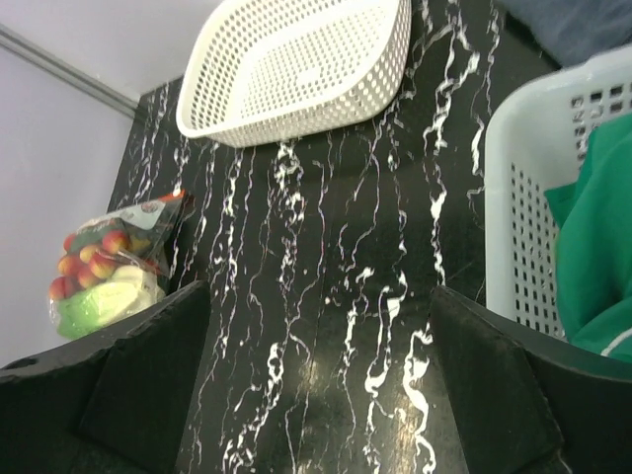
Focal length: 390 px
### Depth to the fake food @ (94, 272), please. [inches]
Around 22.5 inches.

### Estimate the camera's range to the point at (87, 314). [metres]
Around 0.559 metres.

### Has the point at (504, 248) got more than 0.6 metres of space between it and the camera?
No.

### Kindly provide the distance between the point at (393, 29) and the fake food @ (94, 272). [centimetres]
Around 51.9 centimetres.

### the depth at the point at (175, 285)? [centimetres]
Around 60.2 centimetres.

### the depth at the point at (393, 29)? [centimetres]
Around 37.5 centimetres.

